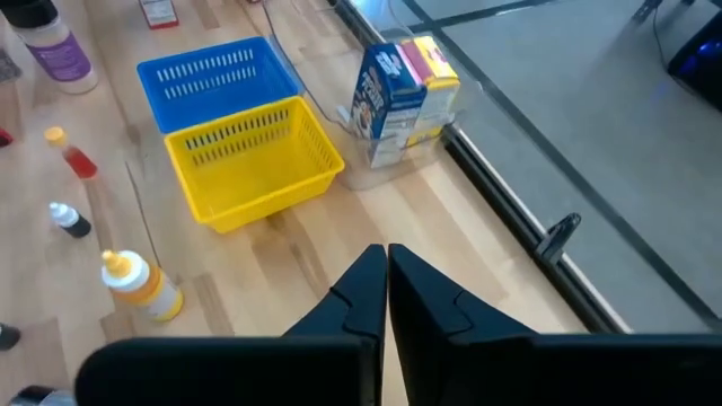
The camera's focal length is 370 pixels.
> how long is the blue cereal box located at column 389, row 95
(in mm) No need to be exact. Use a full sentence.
The maximum extent of the blue cereal box located at column 389, row 95 is roughly 119 millimeters.
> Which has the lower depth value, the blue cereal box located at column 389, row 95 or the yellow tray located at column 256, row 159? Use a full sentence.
In this photo, of the blue cereal box located at column 389, row 95 and the yellow tray located at column 256, row 159, the one closer to the camera is the blue cereal box.
